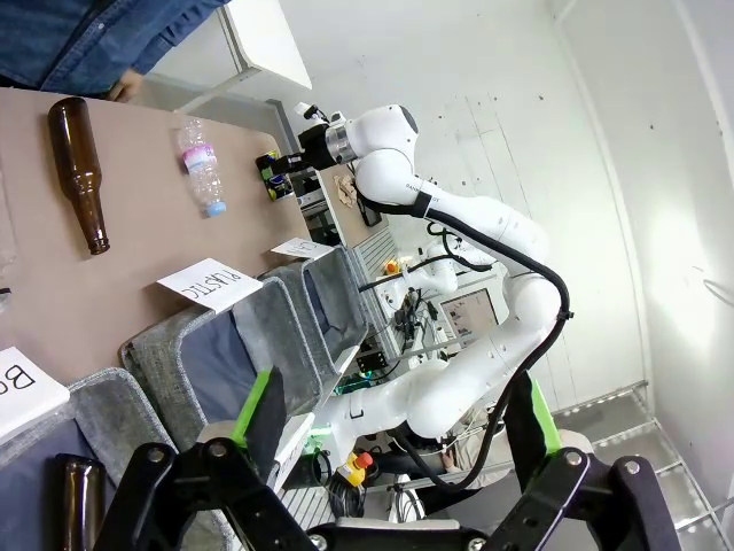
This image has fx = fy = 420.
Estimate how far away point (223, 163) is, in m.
0.77
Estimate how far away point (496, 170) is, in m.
3.17
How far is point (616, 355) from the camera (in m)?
3.27
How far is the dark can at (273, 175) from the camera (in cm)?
95.6
